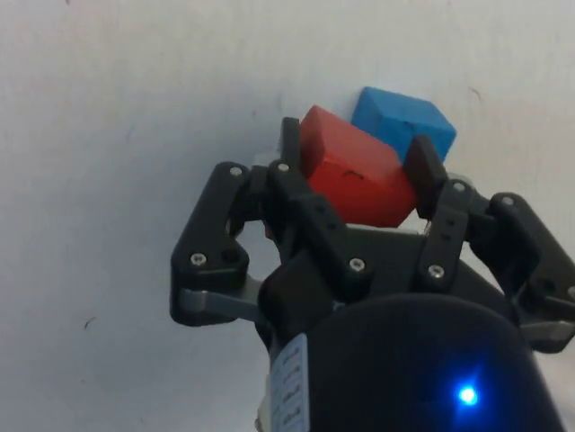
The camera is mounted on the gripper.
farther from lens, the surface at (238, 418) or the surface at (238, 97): surface at (238, 418)
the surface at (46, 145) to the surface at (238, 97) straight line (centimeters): 12.8
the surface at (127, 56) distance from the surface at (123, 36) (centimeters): 1.2
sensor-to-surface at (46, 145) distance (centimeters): 35.6
